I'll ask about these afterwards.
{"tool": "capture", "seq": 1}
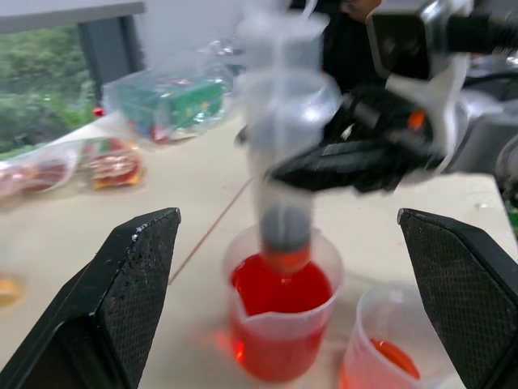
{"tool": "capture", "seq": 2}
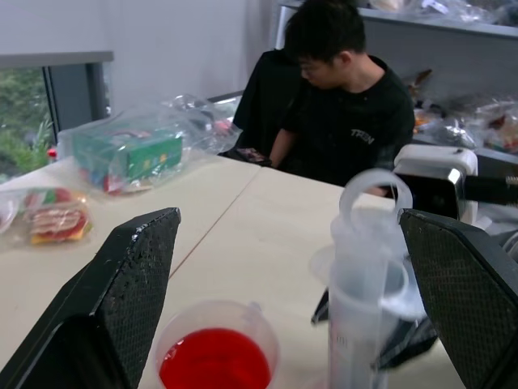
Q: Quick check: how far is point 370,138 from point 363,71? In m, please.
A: 0.206 meters.
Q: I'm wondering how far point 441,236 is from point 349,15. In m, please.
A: 0.935 meters.
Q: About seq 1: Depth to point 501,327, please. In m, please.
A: 0.060 meters.
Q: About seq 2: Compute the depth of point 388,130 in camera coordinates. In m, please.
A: 0.980 meters.
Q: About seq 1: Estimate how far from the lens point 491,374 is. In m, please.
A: 0.063 meters.
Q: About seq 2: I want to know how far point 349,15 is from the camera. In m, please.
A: 0.850 meters.
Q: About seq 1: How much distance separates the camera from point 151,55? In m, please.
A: 0.908 meters.
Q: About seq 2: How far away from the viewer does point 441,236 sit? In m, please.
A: 0.080 meters.
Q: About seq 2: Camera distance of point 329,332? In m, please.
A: 0.165 meters.
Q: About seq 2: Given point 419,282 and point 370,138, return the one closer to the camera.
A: Point 419,282.
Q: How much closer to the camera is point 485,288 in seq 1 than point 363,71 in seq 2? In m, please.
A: 0.881 meters.
